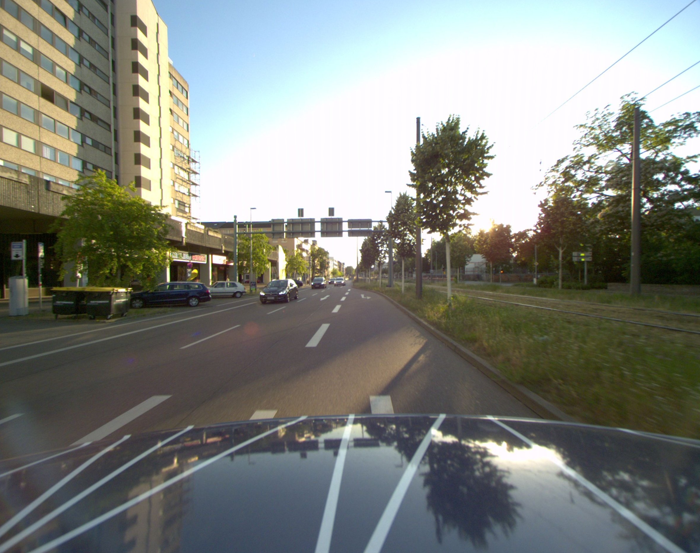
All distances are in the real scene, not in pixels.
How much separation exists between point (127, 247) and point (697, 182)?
118 feet

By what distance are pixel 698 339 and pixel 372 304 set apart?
1166 centimetres

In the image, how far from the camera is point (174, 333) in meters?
8.94

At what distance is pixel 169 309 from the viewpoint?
52.0 feet

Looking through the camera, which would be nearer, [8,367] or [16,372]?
[16,372]

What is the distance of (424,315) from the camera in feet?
32.9

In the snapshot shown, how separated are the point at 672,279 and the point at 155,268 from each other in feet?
126

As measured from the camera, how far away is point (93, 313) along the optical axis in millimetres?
10805

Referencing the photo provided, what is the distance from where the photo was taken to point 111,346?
727cm

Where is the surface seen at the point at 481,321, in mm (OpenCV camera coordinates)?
(4058, 1394, 8186)

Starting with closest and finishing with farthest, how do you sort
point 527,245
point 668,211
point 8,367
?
1. point 8,367
2. point 668,211
3. point 527,245

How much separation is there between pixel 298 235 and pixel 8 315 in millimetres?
18536

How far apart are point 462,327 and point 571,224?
1658 centimetres

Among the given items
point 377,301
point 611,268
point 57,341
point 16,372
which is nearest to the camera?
point 16,372

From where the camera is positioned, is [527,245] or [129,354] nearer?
[129,354]

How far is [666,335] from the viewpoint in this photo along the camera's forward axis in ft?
20.4

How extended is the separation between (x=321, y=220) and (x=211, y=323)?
17.4 metres

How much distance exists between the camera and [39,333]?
920cm

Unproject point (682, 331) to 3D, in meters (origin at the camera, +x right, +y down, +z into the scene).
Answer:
(8.26, 1.37, 6.57)

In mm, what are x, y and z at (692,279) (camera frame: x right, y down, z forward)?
(29743, 276, 22985)

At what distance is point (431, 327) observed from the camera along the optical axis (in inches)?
314

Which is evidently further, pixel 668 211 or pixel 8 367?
pixel 668 211

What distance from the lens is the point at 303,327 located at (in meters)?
9.16
